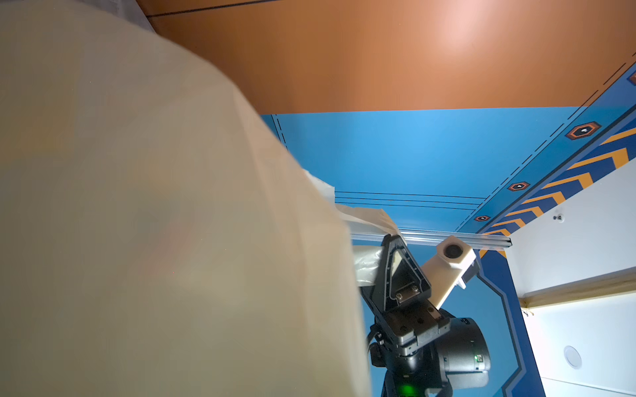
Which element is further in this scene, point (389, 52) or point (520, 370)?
point (520, 370)

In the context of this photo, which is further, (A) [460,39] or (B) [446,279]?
(A) [460,39]

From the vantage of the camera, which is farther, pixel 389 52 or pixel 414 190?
pixel 414 190

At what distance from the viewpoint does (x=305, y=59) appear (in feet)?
1.330

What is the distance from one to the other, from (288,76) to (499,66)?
36.5cm

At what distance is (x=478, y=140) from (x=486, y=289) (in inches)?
23.50

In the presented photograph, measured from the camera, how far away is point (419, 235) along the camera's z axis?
0.919 metres

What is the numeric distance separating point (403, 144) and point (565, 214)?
209.0cm

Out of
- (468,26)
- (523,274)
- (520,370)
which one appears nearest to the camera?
(468,26)

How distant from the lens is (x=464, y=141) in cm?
51.0

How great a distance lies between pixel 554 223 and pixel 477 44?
2.266m

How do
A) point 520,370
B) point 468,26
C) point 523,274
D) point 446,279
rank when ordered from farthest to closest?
1. point 523,274
2. point 520,370
3. point 468,26
4. point 446,279

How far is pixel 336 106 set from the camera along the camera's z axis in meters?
0.481

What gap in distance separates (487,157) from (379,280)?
19.27 inches

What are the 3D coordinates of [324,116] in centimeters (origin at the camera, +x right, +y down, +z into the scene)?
(3.3, -16.9, 51.1)

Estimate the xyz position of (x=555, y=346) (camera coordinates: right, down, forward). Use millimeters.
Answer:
(1914, 1107, 1737)

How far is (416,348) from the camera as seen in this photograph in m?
0.233

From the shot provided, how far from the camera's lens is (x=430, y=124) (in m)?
0.487

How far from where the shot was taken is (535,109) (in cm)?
42.0

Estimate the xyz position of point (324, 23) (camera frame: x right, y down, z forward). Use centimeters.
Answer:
(2.2, -25.6, 35.5)

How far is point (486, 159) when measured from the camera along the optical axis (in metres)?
0.545

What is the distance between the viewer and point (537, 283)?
1.920 meters

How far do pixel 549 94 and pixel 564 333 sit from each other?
7.434 feet
